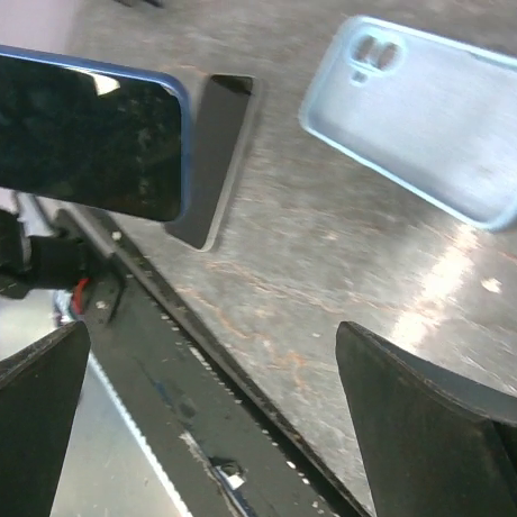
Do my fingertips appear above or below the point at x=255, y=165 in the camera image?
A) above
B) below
B)
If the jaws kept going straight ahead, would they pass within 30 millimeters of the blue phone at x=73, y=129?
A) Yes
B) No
B)
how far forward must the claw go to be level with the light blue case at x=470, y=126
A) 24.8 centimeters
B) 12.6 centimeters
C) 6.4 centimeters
B)
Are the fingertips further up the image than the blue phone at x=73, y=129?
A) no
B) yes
A)
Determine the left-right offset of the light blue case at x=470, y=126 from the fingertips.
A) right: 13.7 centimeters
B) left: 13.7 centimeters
A)
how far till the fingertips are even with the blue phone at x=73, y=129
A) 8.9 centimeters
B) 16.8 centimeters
A)
